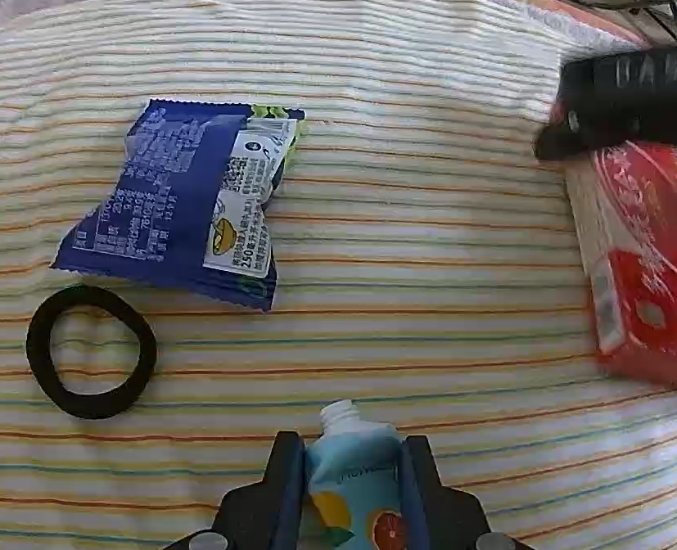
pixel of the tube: [388, 543]
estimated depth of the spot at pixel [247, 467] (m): 0.120
